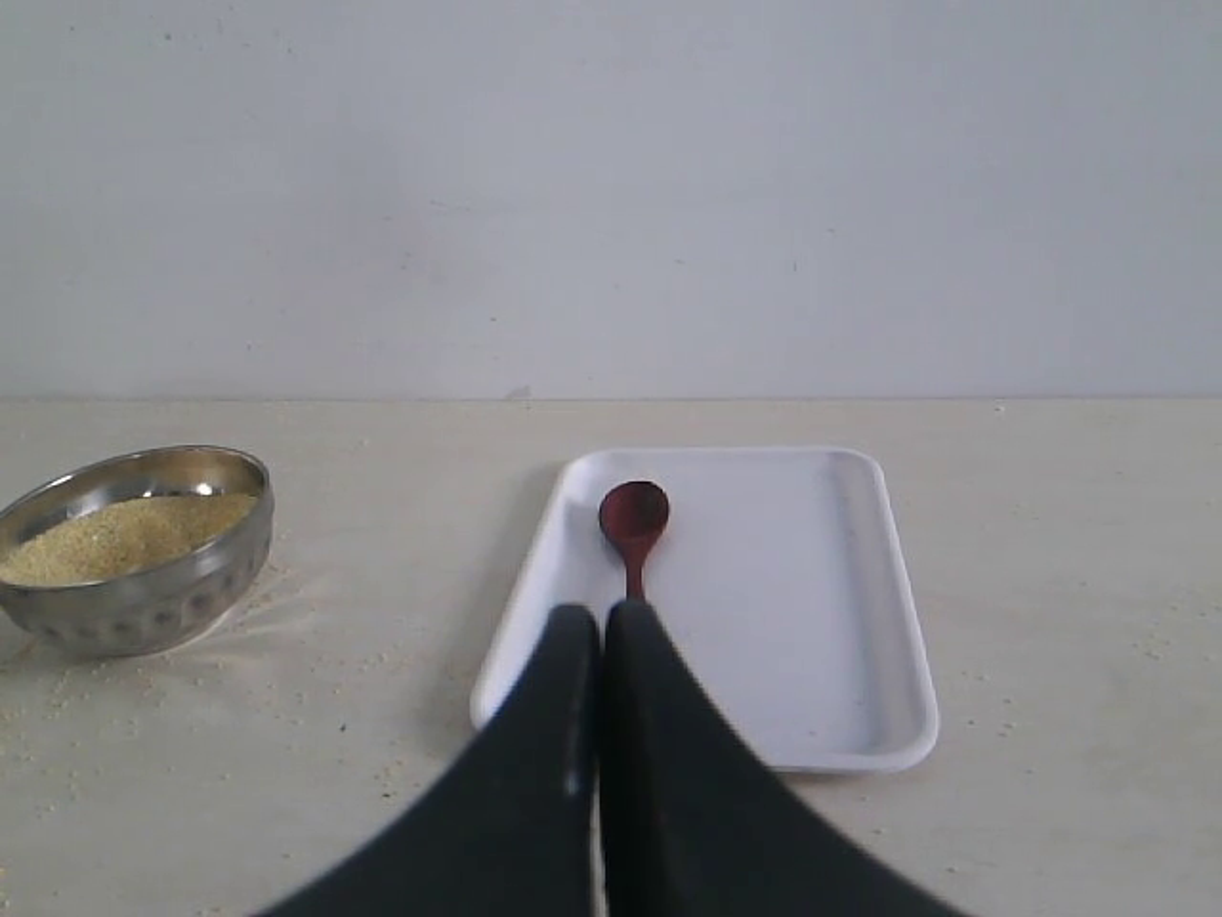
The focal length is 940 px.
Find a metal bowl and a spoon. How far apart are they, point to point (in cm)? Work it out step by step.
Metal bowl: pixel (149, 610), depth ~ 44.3 cm
Spoon: pixel (634, 514), depth ~ 53.7 cm
Difference across the image ~ 23.2 cm
Depth difference = 53.7 - 44.3 = 9.4 cm
Total distance = sqrt(difference across the image**2 + depth difference**2) = sqrt(23.2**2 + 9.4**2) = 25.0 cm
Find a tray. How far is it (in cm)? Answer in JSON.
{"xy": [778, 591], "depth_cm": 48.2}
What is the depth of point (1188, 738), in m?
0.375
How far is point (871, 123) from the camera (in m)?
0.579
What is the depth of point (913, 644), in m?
0.426
